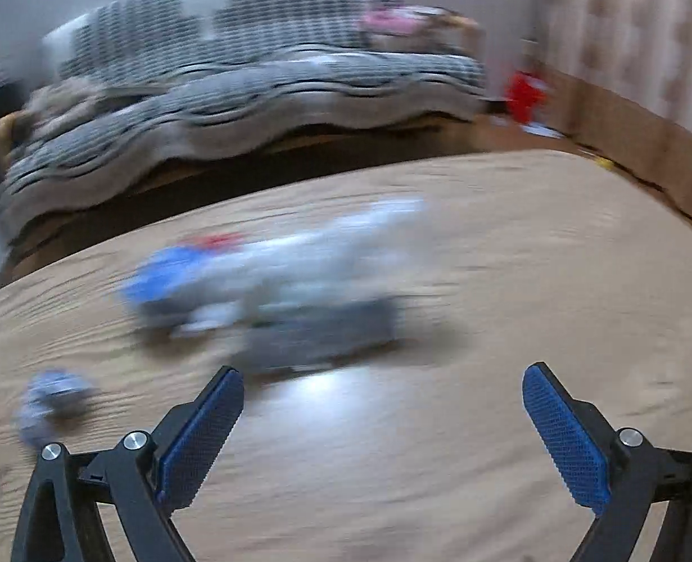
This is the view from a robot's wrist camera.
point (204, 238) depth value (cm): 34.6
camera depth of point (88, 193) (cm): 73.2
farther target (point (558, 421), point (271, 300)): point (271, 300)
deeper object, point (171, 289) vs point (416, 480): point (171, 289)
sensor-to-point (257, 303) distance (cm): 21.1
